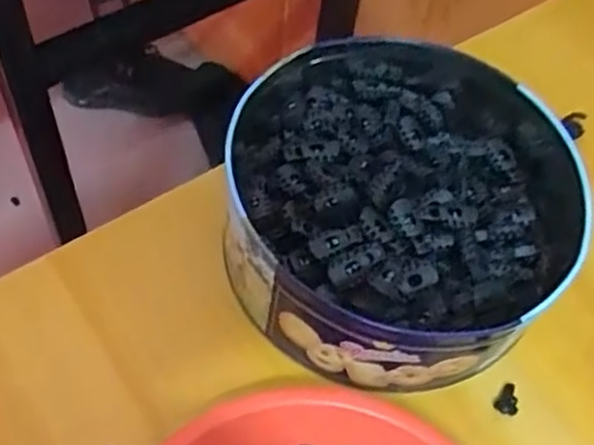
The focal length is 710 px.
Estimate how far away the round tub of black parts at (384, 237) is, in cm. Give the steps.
Opposite edges: (227, 214), (592, 214)
Real span ≈ 20.8 cm
Span in the image = 592 - 227 = 365 px
Distance from the camera = focal length · real span / span in the image = 710 · 20.8 / 365 = 40.5 cm
